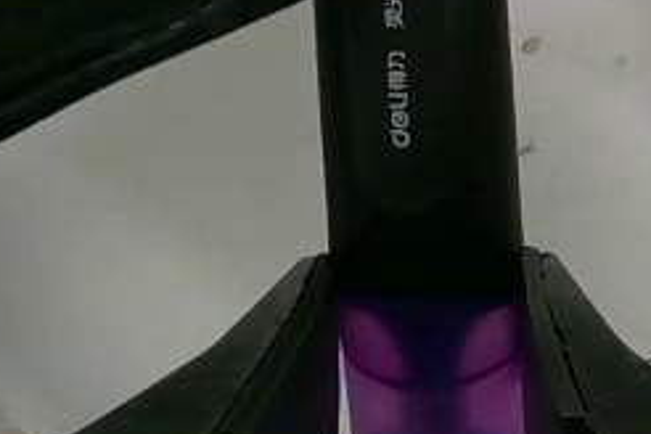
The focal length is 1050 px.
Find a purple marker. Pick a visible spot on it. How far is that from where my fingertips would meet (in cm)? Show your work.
Where the fingertips would meet: pixel (434, 278), depth ~ 14.9 cm
Purple marker: pixel (416, 54), depth ~ 13.4 cm
Ahead = object depth - fingertip depth = 13.4 - 14.9 = -1.5 cm
Right of the fingertips ~ -0.2 cm
Down from the fingertips ~ -3.0 cm
Total distance = sqrt(ahead**2 + right**2 + down**2) = sqrt((-1.5)**2 + (-0.2)**2 + (-3.0)**2) = 3.4 cm
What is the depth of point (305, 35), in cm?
30.0
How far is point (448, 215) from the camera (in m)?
0.135
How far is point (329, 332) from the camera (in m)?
0.124
